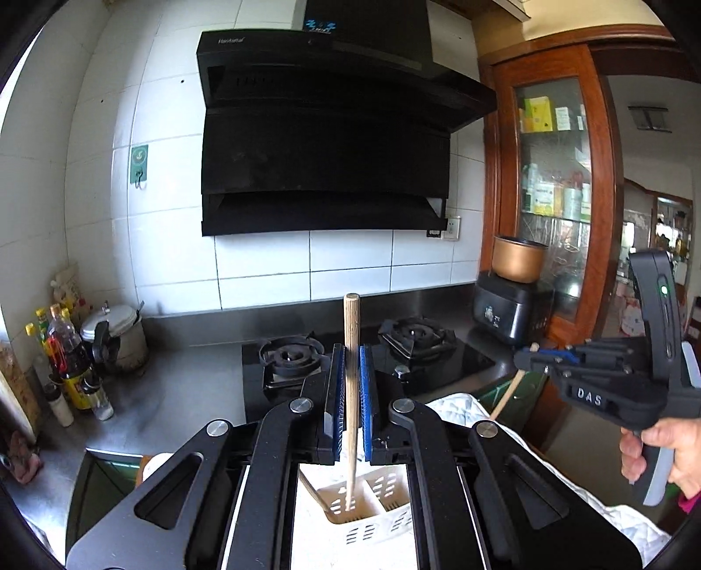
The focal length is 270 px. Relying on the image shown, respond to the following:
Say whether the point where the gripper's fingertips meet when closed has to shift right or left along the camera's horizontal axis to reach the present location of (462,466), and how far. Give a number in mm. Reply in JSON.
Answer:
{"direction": "right", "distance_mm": 33}

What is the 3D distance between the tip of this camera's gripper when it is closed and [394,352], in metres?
0.77

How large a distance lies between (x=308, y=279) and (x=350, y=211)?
287mm

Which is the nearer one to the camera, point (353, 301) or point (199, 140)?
point (353, 301)

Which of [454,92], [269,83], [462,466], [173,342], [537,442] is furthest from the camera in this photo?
[537,442]

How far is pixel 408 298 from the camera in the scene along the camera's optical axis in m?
1.11

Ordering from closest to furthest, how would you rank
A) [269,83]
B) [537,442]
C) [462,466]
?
[462,466], [269,83], [537,442]

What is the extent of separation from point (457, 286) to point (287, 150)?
3.078ft

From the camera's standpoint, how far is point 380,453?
2.61 inches

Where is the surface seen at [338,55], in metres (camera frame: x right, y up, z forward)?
(-0.037, 0.569, 0.493)

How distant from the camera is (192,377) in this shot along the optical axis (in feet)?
2.16

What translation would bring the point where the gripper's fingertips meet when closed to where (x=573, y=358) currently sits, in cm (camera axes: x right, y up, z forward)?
(18.2, -2.6, 3.2)

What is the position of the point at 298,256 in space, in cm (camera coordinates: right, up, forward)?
(-19.1, 9.5, 92.9)

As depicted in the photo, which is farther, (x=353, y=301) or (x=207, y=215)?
(x=207, y=215)

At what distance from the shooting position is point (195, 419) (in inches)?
19.80

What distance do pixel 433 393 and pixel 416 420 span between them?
661mm

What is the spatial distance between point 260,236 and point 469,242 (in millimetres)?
930

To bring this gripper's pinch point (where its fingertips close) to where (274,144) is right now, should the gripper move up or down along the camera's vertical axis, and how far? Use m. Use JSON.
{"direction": "up", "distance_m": 0.451}

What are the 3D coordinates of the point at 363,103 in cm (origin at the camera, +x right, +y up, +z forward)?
(3.3, 57.6, 72.7)

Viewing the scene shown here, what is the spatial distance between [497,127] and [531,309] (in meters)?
0.87

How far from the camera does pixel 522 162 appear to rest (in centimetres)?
98.4

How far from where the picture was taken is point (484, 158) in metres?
1.12

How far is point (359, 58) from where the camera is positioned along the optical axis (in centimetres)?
51.3

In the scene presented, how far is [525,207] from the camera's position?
3.376ft

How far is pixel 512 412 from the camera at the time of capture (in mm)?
807

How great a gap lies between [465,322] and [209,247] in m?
1.03
